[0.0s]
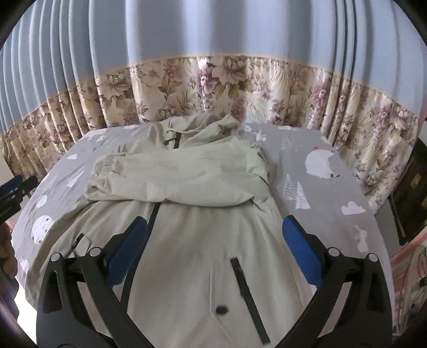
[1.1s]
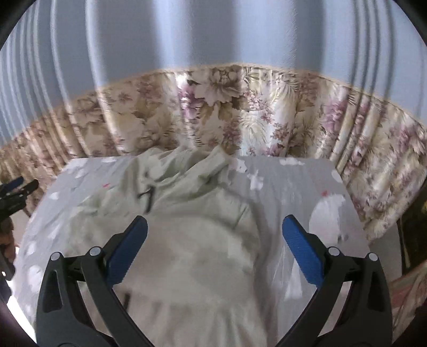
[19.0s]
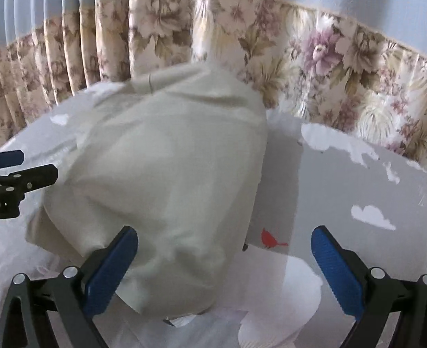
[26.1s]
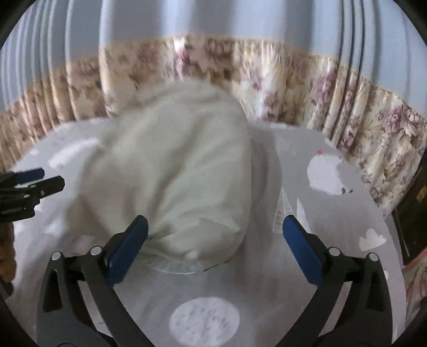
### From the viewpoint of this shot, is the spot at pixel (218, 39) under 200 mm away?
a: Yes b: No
b

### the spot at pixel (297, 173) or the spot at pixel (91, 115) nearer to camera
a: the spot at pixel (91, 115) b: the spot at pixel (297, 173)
b

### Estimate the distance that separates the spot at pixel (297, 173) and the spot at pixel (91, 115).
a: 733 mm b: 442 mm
a

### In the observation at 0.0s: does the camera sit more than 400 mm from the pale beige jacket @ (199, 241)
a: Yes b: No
b

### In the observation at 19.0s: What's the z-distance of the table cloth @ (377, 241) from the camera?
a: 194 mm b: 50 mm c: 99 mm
a

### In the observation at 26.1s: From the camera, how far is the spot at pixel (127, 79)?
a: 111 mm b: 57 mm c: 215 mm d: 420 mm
d

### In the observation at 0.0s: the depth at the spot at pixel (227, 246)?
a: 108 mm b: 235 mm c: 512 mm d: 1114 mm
b

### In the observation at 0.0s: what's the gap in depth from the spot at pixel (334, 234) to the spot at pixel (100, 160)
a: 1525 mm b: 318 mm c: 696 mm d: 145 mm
d

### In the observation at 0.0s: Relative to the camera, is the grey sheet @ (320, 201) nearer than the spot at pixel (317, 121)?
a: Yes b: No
a

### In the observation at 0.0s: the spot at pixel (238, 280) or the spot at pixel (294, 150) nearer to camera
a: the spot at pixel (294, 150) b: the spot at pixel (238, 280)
b

